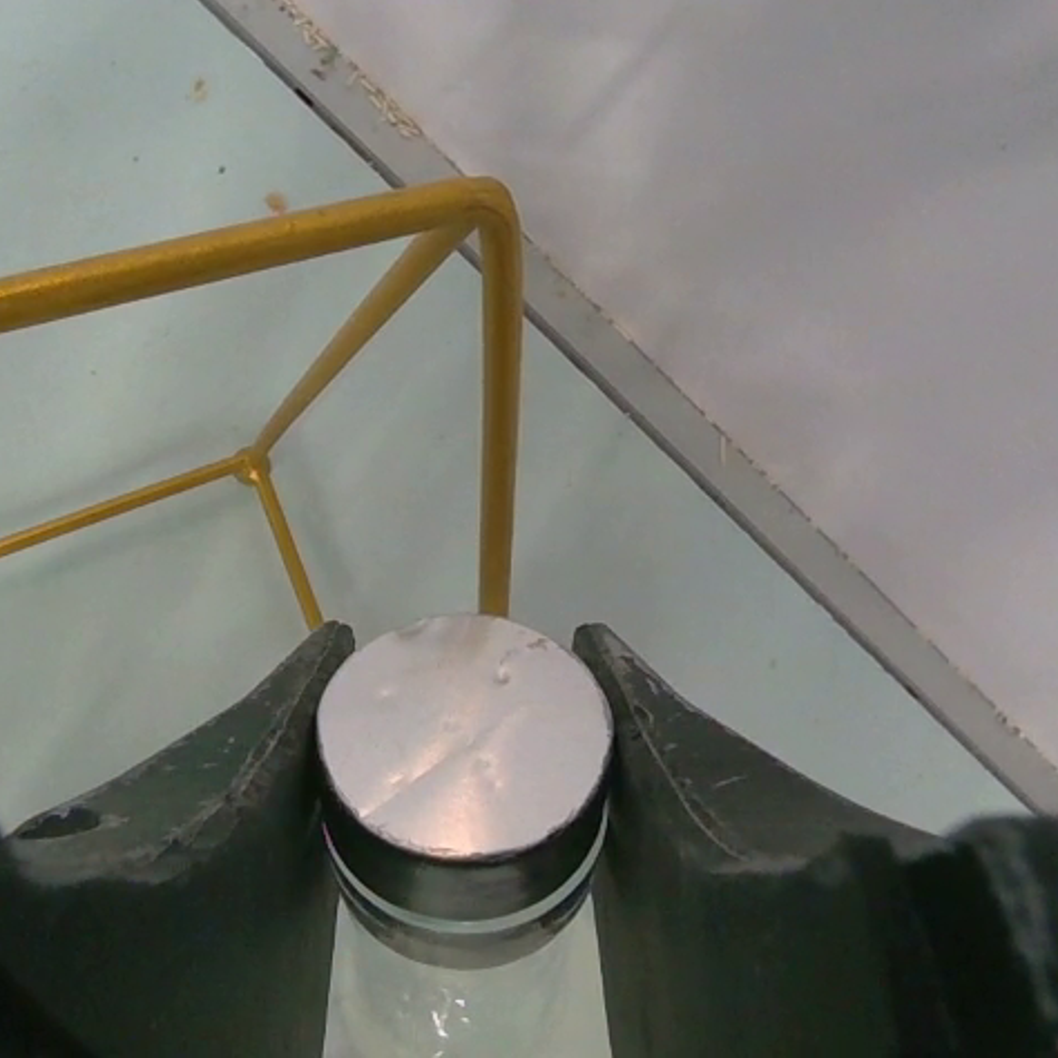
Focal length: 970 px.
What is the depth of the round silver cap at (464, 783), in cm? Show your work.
Physical size ≈ 3.8 cm
Opposite edges: (464, 617), (464, 963)
Apparent size = 963 - 617 = 346 px
Depth = focal length × physical size / apparent size = 970 × 3.8 / 346 = 10.7 cm
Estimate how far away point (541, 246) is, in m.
0.354
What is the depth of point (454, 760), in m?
0.102
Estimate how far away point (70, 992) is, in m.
0.052
